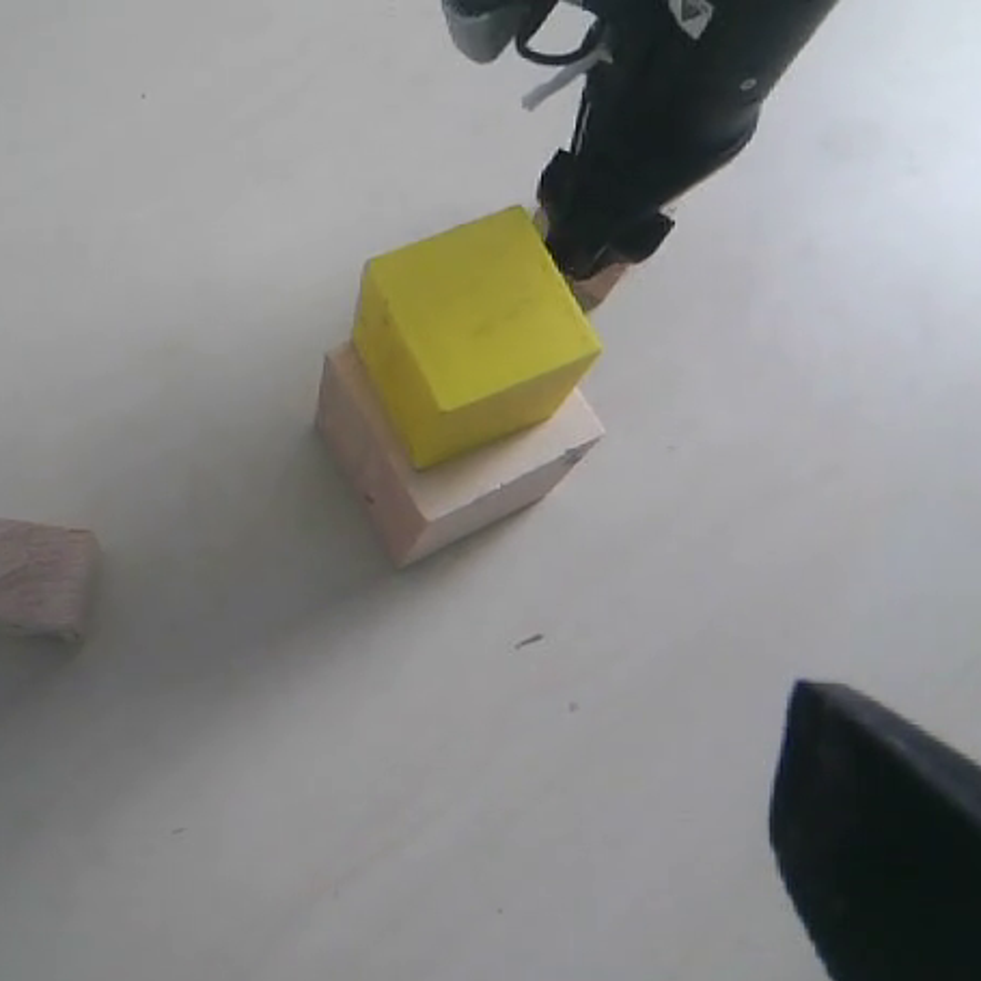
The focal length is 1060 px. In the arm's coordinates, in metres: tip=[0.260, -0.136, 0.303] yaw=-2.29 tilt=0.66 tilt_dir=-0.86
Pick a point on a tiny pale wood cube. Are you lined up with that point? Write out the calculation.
Tiny pale wood cube: pixel (37, 570)
Where the gripper would land if lowered straight down: (281, 777)
Gap right in the image ≈ -0.095 m
Gap up in the image ≈ 0.075 m
Image right, in the arm's axes = (cos(yaw), sin(yaw)) = (cos(-2.29), sin(-2.29)) = (-0.659, -0.752)
Image up, in the arm's axes = (-sin(yaw), cos(yaw)) = (0.752, -0.659)
Move = gap right × image right + gap up × image up = -0.095 × (-0.659, -0.752) + 0.075 × (0.752, -0.659) = (0.119, 0.022) m
New position = tip + move = (0.260, -0.136) + (0.119, 0.022) = (0.379, -0.114) m
Length of the move = √(0.119² + 0.022²) = 0.121 m
Lined up (within 0.02 m)? 0.121 ≥ 0.02, so no
